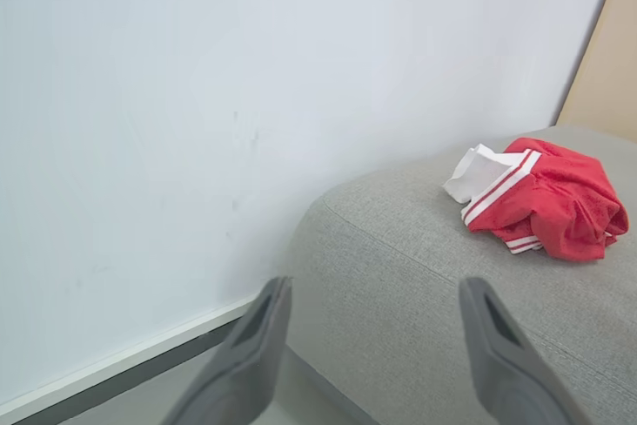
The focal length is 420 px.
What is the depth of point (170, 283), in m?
0.573
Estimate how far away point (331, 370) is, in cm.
53.2
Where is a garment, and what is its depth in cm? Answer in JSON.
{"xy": [535, 189], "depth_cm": 42.4}
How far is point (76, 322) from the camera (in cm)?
49.4
